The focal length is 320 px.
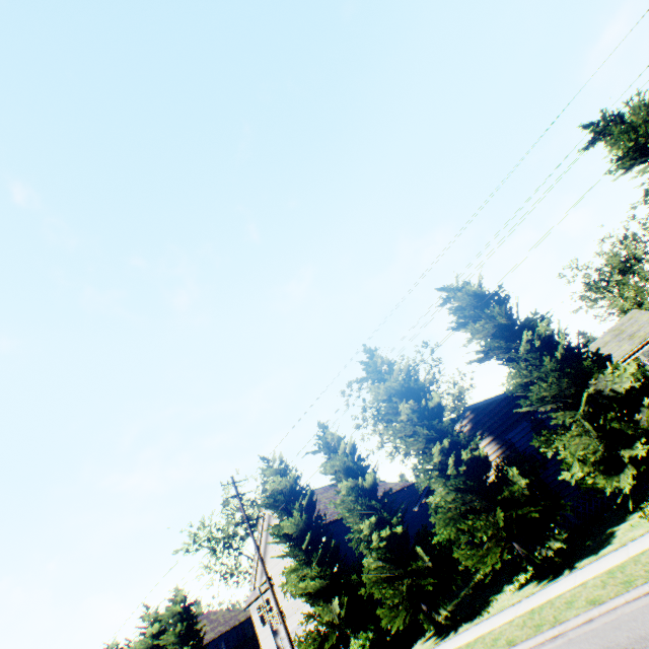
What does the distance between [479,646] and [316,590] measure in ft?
34.1

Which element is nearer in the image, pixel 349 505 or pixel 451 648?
pixel 451 648

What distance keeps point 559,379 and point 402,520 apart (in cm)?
1043

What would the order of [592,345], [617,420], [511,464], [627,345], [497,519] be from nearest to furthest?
[617,420] < [497,519] < [511,464] < [627,345] < [592,345]

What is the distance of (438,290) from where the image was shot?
16.3 metres

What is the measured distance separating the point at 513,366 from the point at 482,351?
56.2 inches

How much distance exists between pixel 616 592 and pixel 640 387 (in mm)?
6406

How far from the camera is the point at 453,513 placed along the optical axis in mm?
13672

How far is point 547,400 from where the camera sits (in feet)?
41.2

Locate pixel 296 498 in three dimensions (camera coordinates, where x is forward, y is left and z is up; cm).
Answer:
(2108, 181, -1130)

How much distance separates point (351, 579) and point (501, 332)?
592 inches

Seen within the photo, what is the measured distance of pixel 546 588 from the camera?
10727 millimetres

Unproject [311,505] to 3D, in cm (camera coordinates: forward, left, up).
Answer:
(2078, 81, -1159)

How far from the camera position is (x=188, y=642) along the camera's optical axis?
2658cm

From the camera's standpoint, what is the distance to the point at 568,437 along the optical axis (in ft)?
37.6

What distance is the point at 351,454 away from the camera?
62.7ft

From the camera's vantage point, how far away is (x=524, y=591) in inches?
476

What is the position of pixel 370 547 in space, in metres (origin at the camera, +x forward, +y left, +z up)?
(15.77, -2.24, -10.82)

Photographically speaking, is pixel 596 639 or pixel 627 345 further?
pixel 627 345

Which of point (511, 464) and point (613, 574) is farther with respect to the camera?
point (511, 464)

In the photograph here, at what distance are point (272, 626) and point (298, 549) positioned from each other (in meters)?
14.8

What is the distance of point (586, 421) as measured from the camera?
11.7m

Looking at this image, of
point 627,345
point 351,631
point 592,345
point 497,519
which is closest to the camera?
point 497,519
